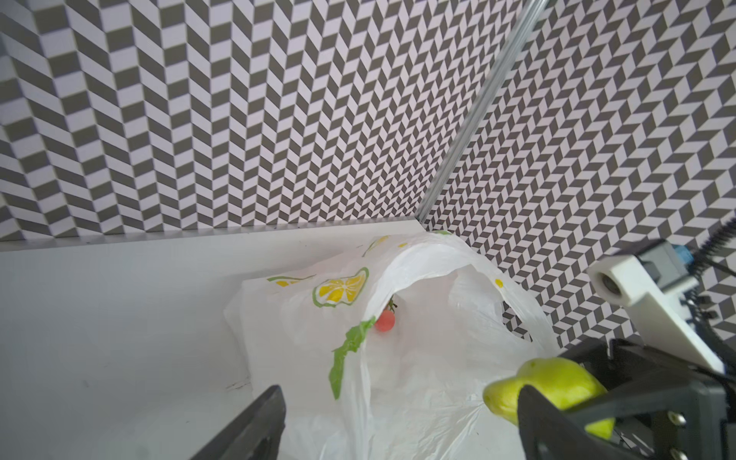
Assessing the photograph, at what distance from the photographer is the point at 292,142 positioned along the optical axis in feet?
1.588

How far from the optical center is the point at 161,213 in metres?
0.435

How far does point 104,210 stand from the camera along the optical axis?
38.6 centimetres

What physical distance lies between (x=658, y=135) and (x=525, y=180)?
23.9 centimetres

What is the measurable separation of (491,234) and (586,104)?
0.340 m

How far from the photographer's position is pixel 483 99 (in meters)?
0.680

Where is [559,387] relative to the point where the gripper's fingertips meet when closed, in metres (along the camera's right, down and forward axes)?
(0.111, 0.035, 0.076)

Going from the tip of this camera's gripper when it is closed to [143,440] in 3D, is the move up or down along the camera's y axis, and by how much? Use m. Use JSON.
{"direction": "down", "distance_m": 0.145}

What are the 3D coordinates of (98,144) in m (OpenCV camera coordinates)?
(-0.384, -0.127, 0.336)

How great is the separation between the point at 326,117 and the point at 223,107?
6.75 inches

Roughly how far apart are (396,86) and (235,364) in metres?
0.550

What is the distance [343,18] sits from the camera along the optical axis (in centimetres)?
40.0

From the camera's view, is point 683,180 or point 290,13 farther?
point 683,180

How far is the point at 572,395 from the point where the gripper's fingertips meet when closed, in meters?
0.143

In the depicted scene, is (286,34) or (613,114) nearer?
(286,34)

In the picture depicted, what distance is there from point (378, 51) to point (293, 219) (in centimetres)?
37.2

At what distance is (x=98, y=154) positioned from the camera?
1.125ft

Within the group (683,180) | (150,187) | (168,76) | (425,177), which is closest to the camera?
(168,76)

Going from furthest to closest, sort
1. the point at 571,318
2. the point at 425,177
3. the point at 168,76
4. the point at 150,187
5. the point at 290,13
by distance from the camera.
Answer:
the point at 425,177 → the point at 571,318 → the point at 150,187 → the point at 290,13 → the point at 168,76

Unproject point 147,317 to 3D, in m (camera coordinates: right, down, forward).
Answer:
(-0.343, 0.091, 0.357)

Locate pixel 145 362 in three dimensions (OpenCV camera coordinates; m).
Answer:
(-0.314, 0.135, 0.325)

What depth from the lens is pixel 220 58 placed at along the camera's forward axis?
0.350 metres

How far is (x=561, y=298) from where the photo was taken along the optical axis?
2.078ft

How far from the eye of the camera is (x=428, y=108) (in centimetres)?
61.9

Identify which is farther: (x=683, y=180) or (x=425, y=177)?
(x=425, y=177)

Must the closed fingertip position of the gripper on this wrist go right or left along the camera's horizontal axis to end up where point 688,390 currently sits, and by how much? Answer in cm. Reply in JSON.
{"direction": "right", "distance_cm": 17.7}

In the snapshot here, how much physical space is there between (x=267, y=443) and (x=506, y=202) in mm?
731
